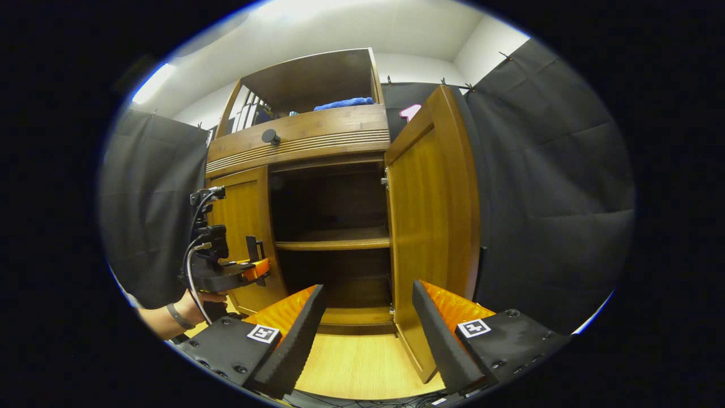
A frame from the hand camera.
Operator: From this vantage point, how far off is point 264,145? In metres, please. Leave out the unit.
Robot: 0.425
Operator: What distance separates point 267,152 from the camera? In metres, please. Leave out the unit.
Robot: 0.425
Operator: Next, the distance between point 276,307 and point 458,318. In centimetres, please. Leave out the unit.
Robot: 11.7
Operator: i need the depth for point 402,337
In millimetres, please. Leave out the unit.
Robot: 343
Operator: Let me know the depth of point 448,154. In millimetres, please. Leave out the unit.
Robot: 146
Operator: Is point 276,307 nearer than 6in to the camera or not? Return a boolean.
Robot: True
